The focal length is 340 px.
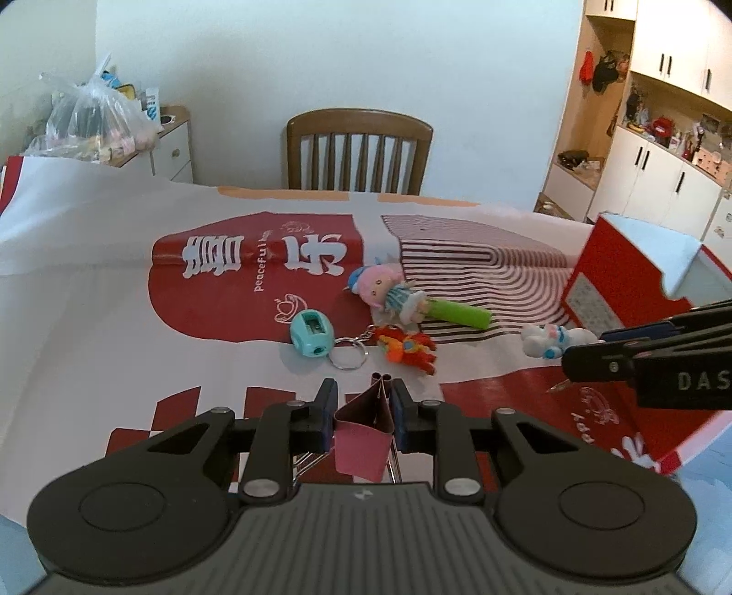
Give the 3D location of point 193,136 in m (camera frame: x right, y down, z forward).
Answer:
(-0.553, -0.551, 0.918)

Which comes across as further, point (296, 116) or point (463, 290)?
point (296, 116)

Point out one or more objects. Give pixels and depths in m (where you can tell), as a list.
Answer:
- wooden chair (359, 154): 1.045 m
- full plastic bag (92, 124)
- dark pink binder clip (364, 430)
- pink-haired doll (389, 293): 0.278 m
- teal pencil sharpener (311, 332): 0.246 m
- orange figure keychain (407, 348): 0.247 m

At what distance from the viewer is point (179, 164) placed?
85.1 centimetres

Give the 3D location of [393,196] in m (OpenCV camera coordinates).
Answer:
(0.045, -0.159, 0.481)

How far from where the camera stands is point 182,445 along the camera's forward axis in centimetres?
7.6

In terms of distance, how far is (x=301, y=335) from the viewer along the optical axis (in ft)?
0.79

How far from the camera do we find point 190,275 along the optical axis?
0.984 ft

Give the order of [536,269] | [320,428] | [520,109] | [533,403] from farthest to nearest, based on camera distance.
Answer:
1. [520,109]
2. [536,269]
3. [533,403]
4. [320,428]

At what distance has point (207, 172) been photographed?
101.1cm

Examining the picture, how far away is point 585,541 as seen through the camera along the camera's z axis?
0.126ft

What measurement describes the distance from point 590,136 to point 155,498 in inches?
137.80

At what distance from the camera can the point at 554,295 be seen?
1.110ft

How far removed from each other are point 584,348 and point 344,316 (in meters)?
0.19

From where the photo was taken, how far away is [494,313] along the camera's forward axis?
0.976 ft

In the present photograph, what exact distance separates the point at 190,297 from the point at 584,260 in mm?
378

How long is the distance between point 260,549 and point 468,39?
1227mm

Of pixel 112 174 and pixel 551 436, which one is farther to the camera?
pixel 112 174
